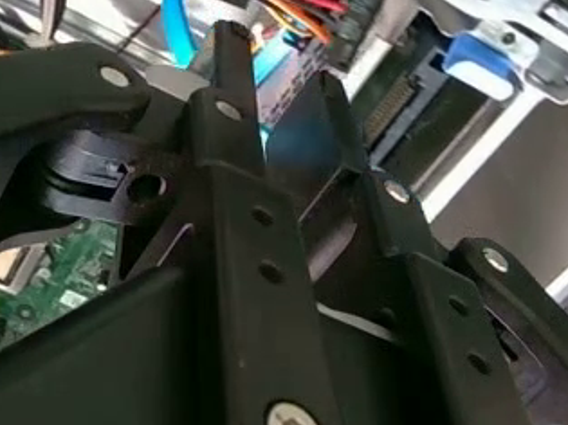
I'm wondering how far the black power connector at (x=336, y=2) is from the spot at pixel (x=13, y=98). 8.1 cm
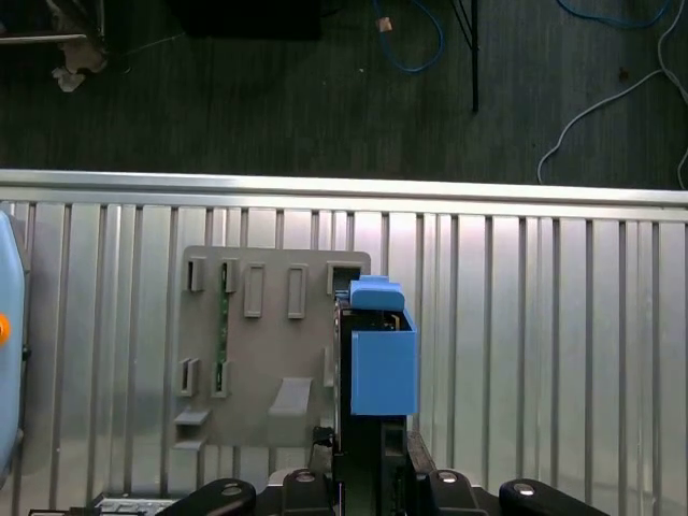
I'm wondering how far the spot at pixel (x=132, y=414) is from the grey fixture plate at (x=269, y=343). 17.2 cm
